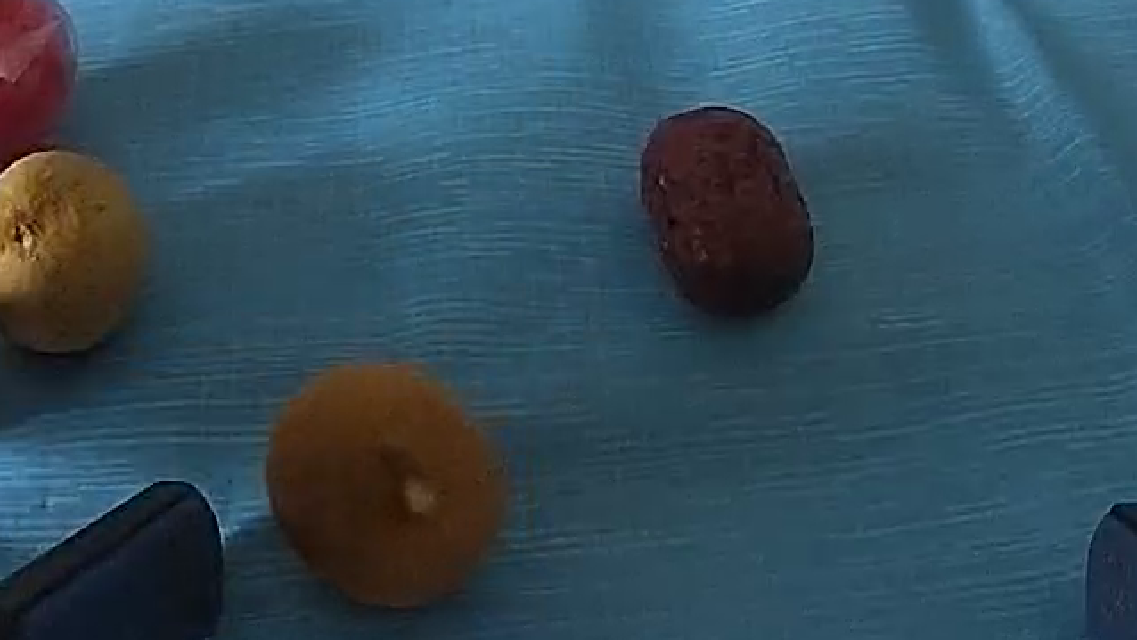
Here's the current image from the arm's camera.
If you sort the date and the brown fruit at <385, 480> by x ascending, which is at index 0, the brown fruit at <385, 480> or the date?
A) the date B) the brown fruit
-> B)
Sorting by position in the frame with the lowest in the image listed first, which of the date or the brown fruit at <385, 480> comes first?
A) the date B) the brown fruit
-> B)
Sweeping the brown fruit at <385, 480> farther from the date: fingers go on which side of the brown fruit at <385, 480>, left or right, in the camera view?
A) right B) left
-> A)
